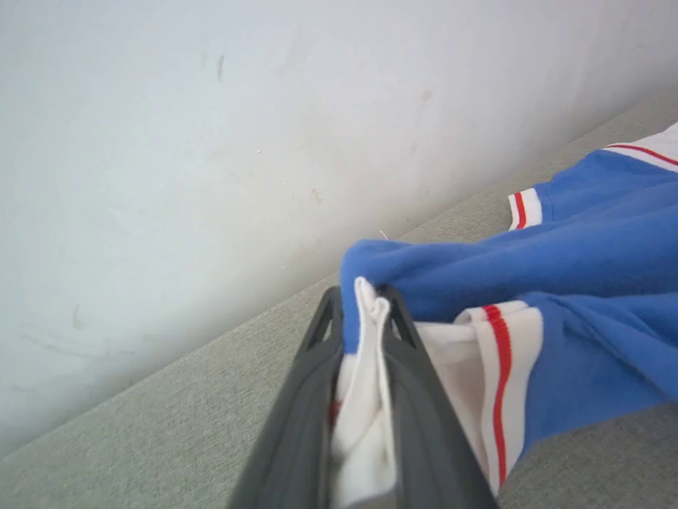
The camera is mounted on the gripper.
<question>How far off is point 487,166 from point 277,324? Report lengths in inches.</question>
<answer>11.0 inches or so.</answer>
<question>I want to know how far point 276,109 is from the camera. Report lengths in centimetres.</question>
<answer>That's 25.2 centimetres.</answer>
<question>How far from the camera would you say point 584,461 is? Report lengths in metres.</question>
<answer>Estimated at 0.146 metres.</answer>
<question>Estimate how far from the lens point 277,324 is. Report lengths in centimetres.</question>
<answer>Depth: 25.6 centimetres.</answer>
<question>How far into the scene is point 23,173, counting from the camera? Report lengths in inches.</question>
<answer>Roughly 8.8 inches from the viewpoint.</answer>
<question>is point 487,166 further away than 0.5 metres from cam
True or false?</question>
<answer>false</answer>
